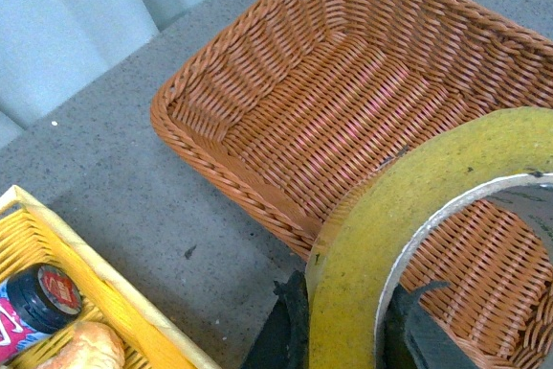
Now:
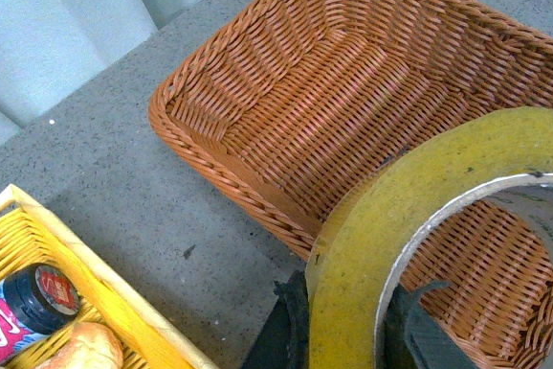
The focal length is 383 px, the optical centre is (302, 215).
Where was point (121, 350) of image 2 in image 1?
[123, 349]
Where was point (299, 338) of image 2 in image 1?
on the gripper
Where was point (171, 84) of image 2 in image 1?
[173, 86]
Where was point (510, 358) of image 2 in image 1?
[509, 358]
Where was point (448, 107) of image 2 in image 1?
[447, 109]
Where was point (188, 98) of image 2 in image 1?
[189, 99]
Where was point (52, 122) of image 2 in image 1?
[54, 123]
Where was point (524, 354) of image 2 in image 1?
[523, 353]
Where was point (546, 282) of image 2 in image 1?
[545, 282]
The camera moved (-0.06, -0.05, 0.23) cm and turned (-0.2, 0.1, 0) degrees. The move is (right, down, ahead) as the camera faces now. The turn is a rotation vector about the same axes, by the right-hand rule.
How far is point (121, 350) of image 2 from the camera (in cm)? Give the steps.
In image 1: (123, 349)
Lens distortion: small
Without the rotation = (123, 349) rotated by (0.2, -0.1, 0) degrees = (122, 348)
Parallax in y = 348 − 350 = -2 px, too small to triangulate
Depth by eye ≈ 25.5 cm
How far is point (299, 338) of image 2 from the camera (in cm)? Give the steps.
In image 1: it moves with the camera, so can't triangulate
Depth by eye ≈ 7.5 cm
